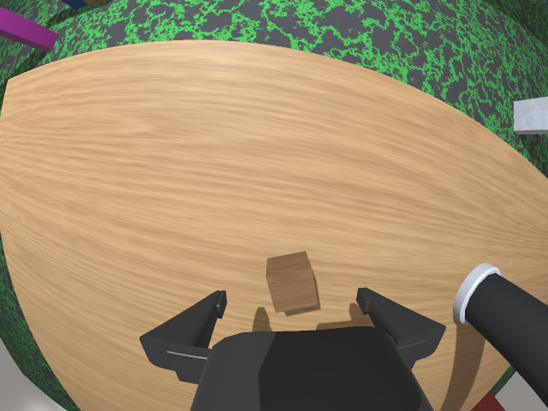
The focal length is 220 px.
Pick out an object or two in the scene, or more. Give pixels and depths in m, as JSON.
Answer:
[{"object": "cube", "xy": [290, 282], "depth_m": 0.162}]

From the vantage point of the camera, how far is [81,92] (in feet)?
0.533

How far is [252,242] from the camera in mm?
193

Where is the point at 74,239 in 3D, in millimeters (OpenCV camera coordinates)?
(-240, 41, 194)

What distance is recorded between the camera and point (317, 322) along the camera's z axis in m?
0.210

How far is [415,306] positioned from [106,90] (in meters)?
0.415

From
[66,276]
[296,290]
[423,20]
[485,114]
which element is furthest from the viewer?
[485,114]

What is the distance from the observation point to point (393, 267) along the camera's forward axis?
0.199m

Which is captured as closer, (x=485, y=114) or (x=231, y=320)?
(x=231, y=320)

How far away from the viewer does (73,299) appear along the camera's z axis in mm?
211

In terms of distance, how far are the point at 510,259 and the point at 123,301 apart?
551mm

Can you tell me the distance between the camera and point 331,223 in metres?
0.190

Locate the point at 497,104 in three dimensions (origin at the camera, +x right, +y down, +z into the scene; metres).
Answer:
(1.227, -0.558, 0.703)

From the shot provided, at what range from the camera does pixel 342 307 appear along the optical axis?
0.678ft

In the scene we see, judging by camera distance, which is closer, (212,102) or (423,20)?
(212,102)

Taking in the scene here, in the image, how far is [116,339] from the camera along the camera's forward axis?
22.2 cm

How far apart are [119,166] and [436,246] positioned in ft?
1.096

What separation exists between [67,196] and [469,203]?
46.4 cm
